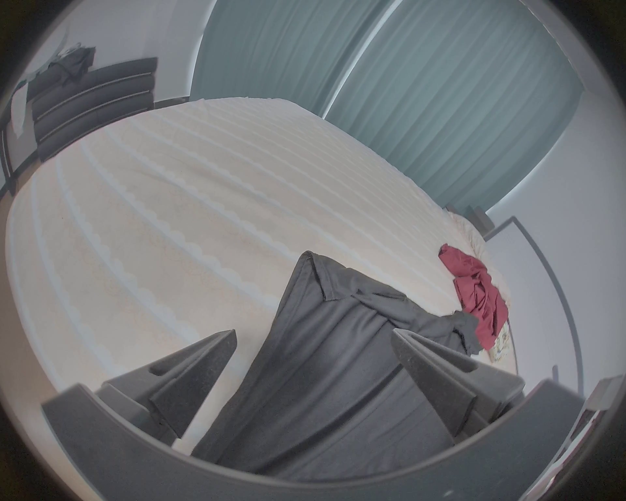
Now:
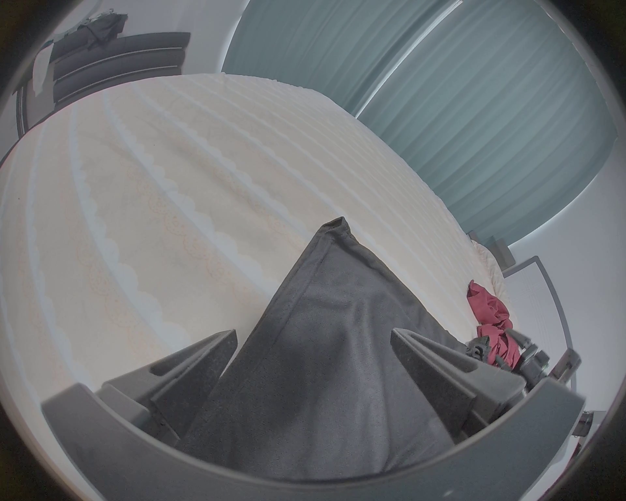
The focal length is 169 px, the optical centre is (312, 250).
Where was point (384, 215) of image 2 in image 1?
[351, 199]
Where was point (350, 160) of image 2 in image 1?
[320, 161]
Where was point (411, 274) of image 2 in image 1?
[376, 237]
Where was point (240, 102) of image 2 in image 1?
[226, 127]
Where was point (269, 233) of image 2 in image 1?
[272, 218]
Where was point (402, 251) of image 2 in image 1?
[367, 222]
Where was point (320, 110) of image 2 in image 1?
[290, 119]
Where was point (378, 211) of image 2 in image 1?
[345, 196]
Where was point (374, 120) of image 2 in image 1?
[341, 116]
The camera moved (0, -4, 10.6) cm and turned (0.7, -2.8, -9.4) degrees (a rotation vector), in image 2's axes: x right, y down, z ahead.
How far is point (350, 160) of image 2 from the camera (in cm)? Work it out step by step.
Same point in image 1: (320, 161)
Lens distortion: too large to triangulate
Estimated depth: about 36.9 cm
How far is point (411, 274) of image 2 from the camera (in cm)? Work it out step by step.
Same point in image 1: (376, 237)
Lens distortion: too large to triangulate
Estimated depth: about 25.8 cm
